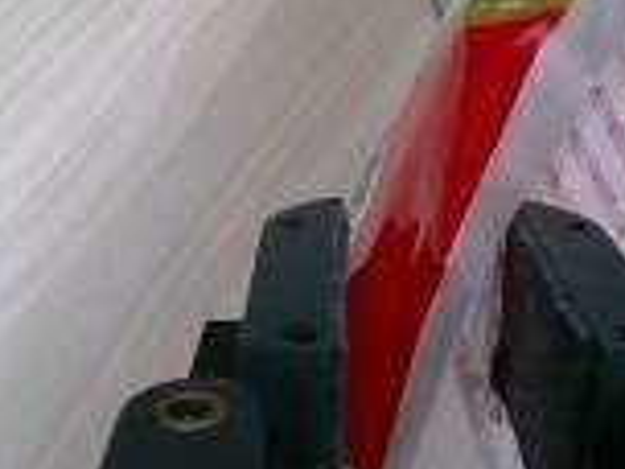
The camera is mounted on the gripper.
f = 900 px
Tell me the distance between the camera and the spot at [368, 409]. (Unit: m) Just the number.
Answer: 0.102
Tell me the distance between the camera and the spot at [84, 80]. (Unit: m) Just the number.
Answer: 0.284
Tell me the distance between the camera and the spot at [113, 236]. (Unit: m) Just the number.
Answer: 0.261
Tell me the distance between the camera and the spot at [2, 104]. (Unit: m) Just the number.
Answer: 0.274
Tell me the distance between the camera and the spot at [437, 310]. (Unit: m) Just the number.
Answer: 0.099
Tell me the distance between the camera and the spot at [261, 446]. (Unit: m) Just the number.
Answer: 0.072
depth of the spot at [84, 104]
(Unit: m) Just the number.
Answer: 0.279
